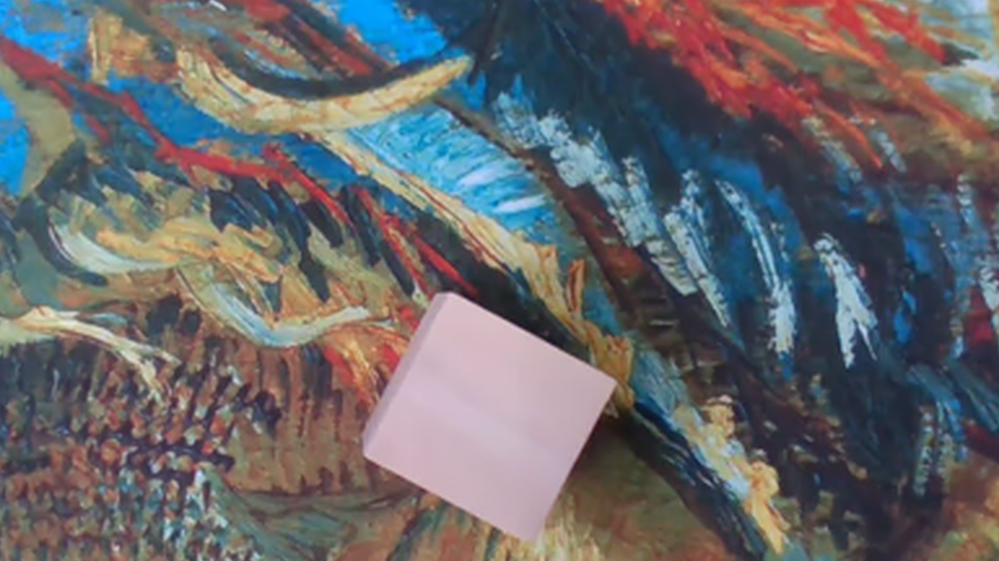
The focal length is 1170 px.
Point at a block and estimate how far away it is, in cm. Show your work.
Location: (494, 401)
Endpoints: (398, 370), (573, 461)
Size in pixels = √((573 − 398)² + (461 − 370)²) = 197 px
Real size ≈ 6.1 cm
Distance = focal length × real size ÷ size in pixels = 1170 × 6.1 ÷ 197 = 36.2 cm
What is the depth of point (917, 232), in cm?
42.0
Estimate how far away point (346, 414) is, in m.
0.42
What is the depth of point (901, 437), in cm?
42.0
